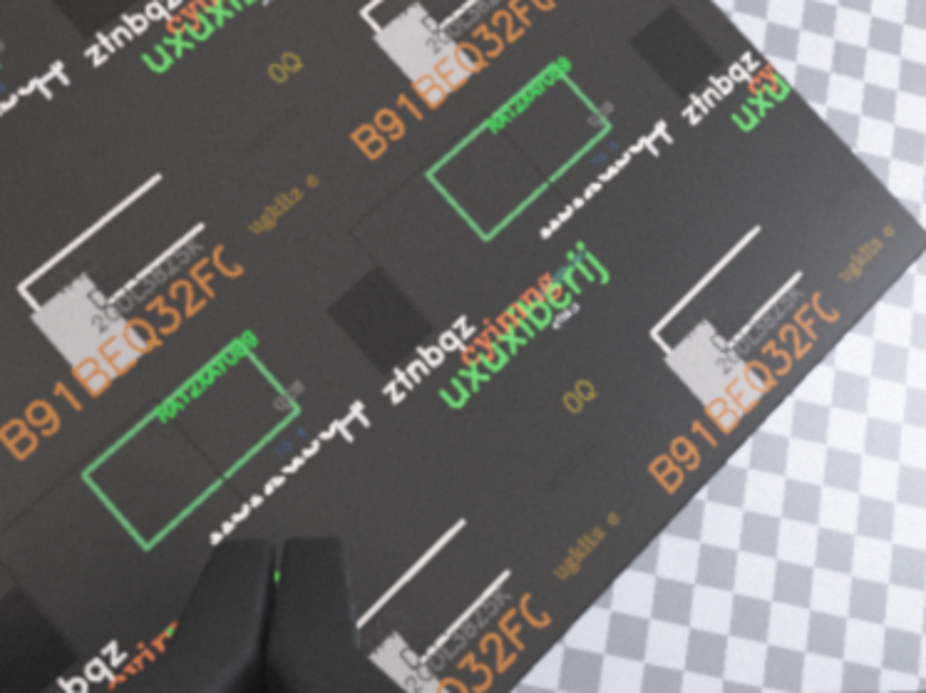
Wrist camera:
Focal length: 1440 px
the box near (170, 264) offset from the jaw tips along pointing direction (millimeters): 67
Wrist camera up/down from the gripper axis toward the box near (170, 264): up
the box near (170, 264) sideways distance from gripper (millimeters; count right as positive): -20
